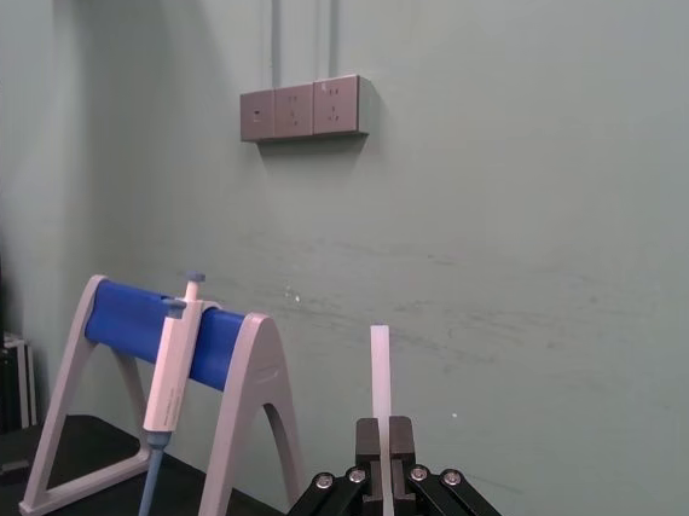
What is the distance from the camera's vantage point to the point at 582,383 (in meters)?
0.609

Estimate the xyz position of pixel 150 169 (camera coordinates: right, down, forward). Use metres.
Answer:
(-0.446, -0.203, 1.102)

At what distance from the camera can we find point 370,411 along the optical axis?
0.801 m

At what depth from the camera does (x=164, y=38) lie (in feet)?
3.416

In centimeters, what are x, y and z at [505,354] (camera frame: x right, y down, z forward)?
(22.7, 13.6, 66.3)

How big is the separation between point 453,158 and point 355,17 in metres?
0.291

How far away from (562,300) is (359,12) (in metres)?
0.538

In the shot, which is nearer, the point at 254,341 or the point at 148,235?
the point at 254,341

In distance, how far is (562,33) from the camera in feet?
1.944

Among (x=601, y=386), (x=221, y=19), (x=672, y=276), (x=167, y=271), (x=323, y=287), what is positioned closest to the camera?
(x=672, y=276)

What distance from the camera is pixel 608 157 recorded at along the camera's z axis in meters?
0.573

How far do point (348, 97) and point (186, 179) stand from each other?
1.512 ft

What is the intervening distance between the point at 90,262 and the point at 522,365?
1.138 metres

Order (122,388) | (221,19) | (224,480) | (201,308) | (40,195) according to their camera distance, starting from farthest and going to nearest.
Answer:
(40,195) > (122,388) > (221,19) > (201,308) > (224,480)

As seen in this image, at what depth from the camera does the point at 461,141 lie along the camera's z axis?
67.8cm

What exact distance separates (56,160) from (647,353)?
147.8 centimetres

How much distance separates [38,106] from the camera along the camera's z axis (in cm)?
139.5

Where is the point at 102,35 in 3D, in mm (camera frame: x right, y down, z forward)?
(-598, -549, 1179)

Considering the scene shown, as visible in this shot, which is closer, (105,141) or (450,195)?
(450,195)

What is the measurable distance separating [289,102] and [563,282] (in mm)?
517

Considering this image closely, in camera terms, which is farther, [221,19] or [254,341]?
[221,19]

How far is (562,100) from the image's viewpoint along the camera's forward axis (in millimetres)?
598

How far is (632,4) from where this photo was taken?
54.8cm
